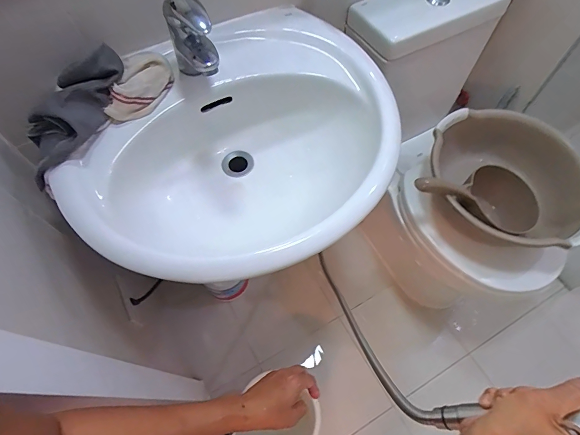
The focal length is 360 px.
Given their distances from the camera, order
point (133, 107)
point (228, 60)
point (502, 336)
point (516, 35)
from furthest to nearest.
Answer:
point (502, 336)
point (516, 35)
point (228, 60)
point (133, 107)

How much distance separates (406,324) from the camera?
127.4 cm

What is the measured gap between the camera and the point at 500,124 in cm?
86.1

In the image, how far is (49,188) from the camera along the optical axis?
0.557 meters

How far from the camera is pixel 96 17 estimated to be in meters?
0.688

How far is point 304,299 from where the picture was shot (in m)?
1.225

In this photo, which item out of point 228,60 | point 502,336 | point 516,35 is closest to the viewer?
point 228,60

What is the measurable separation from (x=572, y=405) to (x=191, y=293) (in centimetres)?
113.7

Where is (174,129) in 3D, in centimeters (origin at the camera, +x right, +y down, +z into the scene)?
(-20.4, -15.6, 62.6)

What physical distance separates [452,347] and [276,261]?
3.426ft

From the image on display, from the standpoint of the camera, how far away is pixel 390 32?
747 mm

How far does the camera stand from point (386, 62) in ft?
2.406

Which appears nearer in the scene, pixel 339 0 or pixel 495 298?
pixel 339 0

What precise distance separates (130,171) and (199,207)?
141 millimetres

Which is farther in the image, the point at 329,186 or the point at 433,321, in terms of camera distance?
the point at 433,321

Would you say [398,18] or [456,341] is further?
[456,341]

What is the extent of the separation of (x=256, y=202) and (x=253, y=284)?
23.80 inches

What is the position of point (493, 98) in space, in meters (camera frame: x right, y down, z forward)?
(0.650, -0.380, 1.137)

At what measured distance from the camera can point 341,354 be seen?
1.169 meters

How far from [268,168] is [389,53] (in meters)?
0.345

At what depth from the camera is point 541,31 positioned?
0.942 metres

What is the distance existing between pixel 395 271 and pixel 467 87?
26.51 inches

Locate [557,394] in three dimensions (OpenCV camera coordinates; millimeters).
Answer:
(217, 144, 296)
